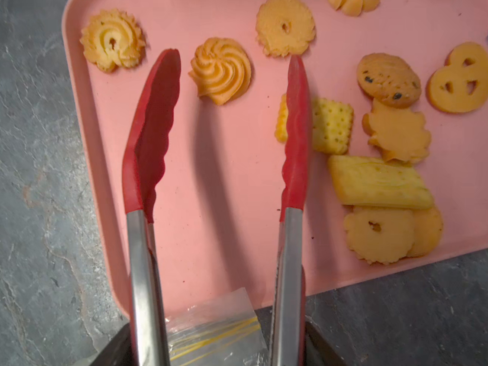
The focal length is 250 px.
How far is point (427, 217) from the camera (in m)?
0.157
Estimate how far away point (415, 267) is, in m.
0.171
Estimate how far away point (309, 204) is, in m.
0.169
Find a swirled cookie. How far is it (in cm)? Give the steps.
Position in the image: (220, 72)
Endpoints: (194, 81), (247, 56)
Apparent size = sqrt((247 - 194)^2 + (81 - 56)^2) = 59 px
Physical size: about 3.9 cm
Depth = focal length * physical size / apparent size = 250 * 3.9 / 59 = 16.5 cm
